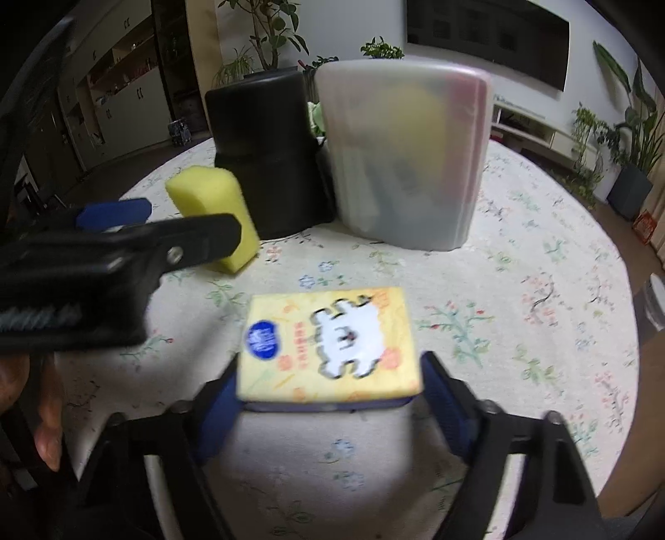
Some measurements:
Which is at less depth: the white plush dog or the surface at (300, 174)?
I don't see the white plush dog anywhere in the frame.

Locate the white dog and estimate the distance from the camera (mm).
(332, 340), 103mm

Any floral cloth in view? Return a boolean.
True

